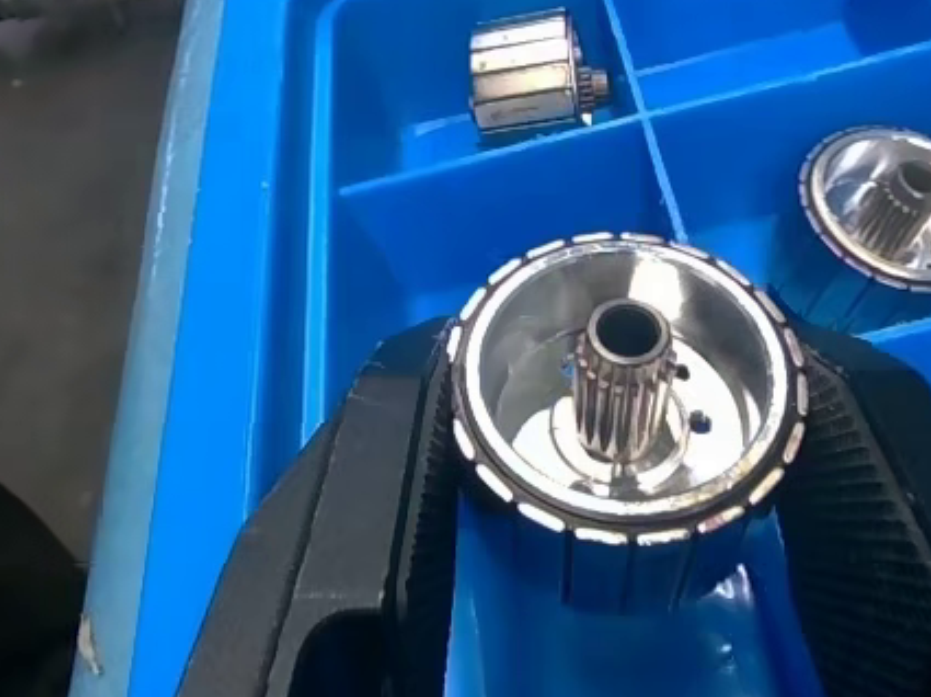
A gripper closing on the small shiny silver metal roller needs an opening of about 3 cm.
The estimated depth of the small shiny silver metal roller from the camera is 8 cm.
